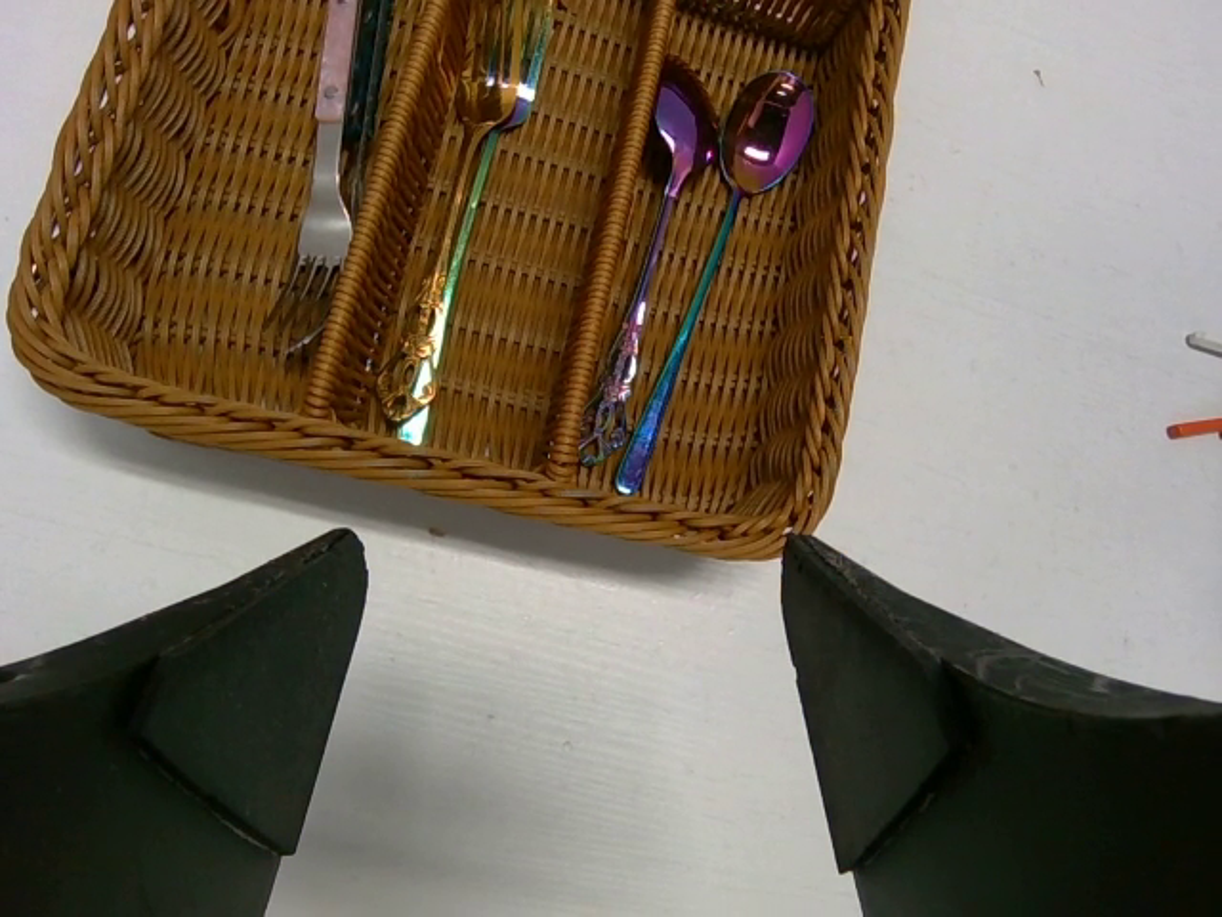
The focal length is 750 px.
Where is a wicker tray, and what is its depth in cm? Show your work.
Location: (163, 230)
Opposite edges: (54, 163), (865, 286)
Size in pixels = √((865 − 54)² + (286 − 163)²) = 820 px
Real size ≈ 29.7 cm
Distance = focal length × real size ÷ size in pixels = 750 × 29.7 ÷ 820 = 27.2 cm
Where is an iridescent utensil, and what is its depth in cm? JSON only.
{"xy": [684, 119], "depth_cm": 33.8}
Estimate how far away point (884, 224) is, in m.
0.377
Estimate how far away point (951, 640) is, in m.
0.089
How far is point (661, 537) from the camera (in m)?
0.269
